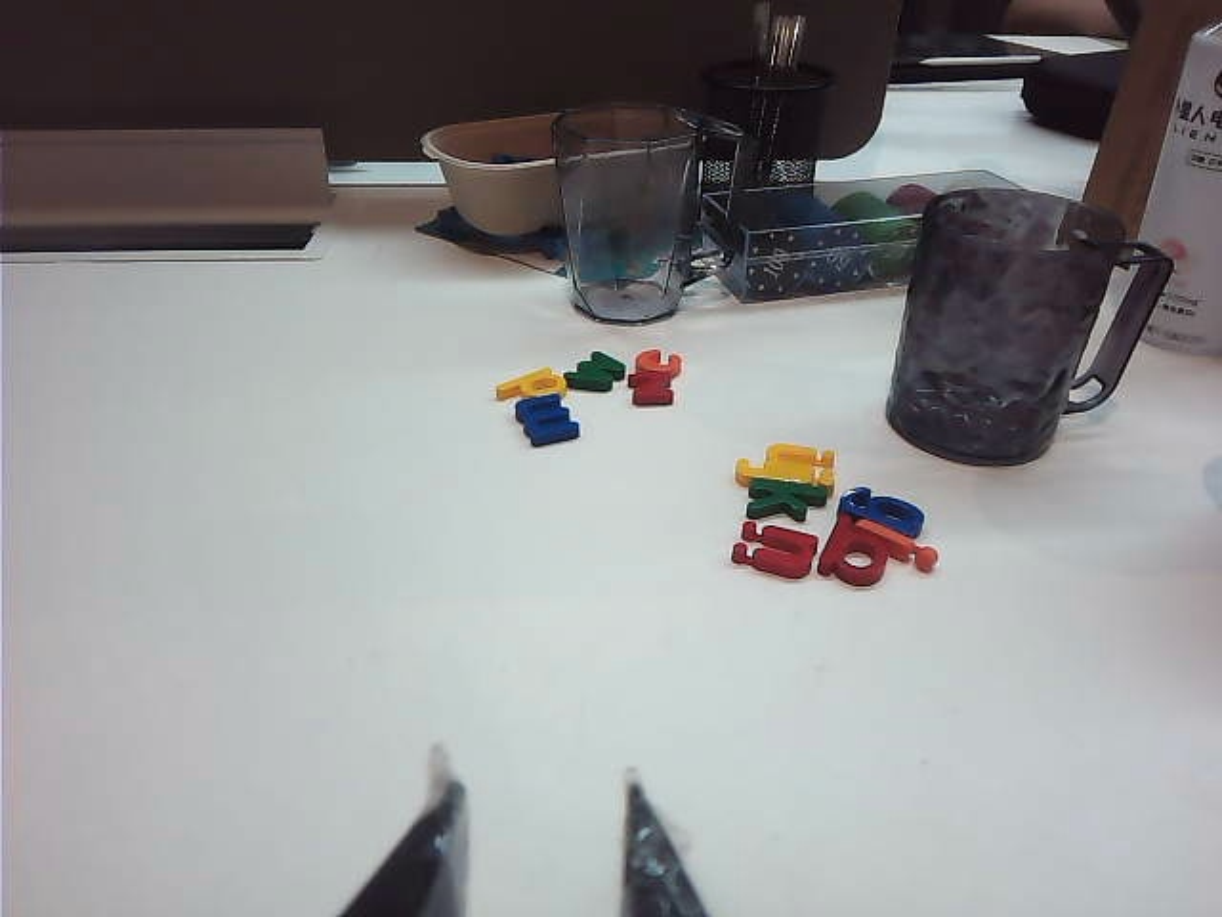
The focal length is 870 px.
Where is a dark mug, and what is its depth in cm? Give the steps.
Position in the image: (1003, 325)
Endpoints: (1003, 465), (1057, 196)
Span in pixels = sqrt((1057 - 1003)^2 + (465 - 196)^2) = 274 px
Real span: about 11.9 cm
Depth = focal length * real span / span in pixels = 870 * 11.9 / 274 = 37.8 cm
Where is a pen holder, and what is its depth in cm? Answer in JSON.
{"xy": [764, 115], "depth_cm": 57.8}
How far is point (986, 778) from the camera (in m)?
0.249
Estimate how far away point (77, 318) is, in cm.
48.3
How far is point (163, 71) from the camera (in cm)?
62.4
